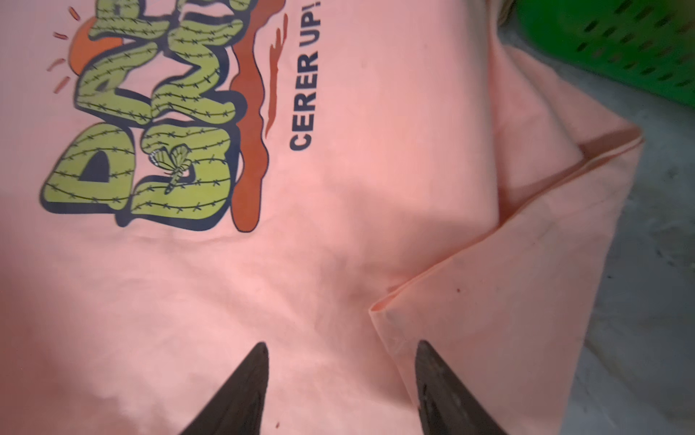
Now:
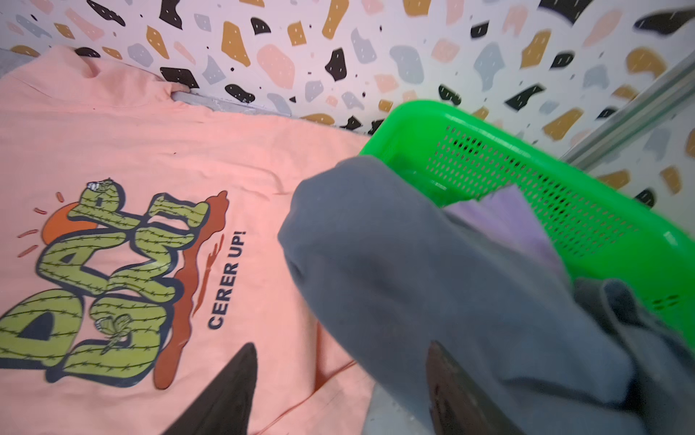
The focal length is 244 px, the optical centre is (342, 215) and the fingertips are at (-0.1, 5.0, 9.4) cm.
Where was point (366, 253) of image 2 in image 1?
out of view
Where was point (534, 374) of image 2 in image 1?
out of view
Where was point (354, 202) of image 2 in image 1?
out of view
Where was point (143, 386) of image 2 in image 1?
[223, 229]
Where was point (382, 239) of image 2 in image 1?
out of view
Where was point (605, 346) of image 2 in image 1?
out of view
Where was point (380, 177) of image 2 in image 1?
out of view
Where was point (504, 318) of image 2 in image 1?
out of view
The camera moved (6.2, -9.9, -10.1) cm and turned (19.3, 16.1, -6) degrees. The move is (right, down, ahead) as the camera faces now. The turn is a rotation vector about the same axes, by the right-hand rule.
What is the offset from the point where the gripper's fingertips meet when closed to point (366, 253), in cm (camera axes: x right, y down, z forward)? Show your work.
In image 1: out of view, so can't triangulate
Depth ~ 18.5 cm
Right of the camera ~ 1.9 cm
Down from the camera ~ 2.7 cm
Offset = (right, down, depth) - fingertips = (1.9, 2.7, 18.5) - (-0.1, 5.0, 9.4) = (2.0, -2.3, 9.1) cm
Would the fingertips close on that exact spot? no
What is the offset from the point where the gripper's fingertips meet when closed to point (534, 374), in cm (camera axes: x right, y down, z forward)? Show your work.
In image 1: out of view, so can't triangulate
Depth ~ 16.1 cm
Right of the camera ~ 12.7 cm
Down from the camera ~ 9.8 cm
Offset = (right, down, depth) - fingertips = (12.7, 9.8, 16.1) - (-0.1, 5.0, 9.4) = (12.8, 4.8, 6.7) cm
Would the fingertips close on that exact spot? no
